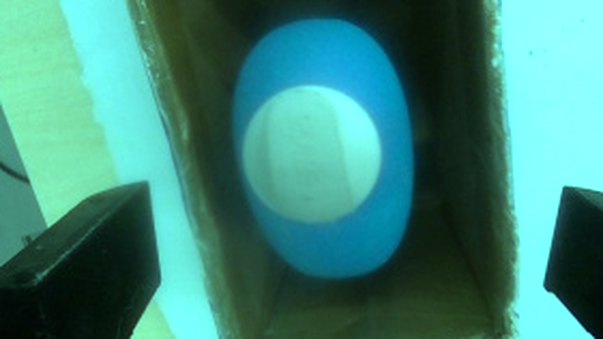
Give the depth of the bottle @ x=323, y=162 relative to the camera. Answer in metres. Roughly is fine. Roughly 0.10 m.
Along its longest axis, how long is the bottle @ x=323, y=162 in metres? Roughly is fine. Roughly 0.08 m.
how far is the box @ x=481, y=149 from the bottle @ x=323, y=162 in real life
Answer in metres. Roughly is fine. Roughly 0.06 m.
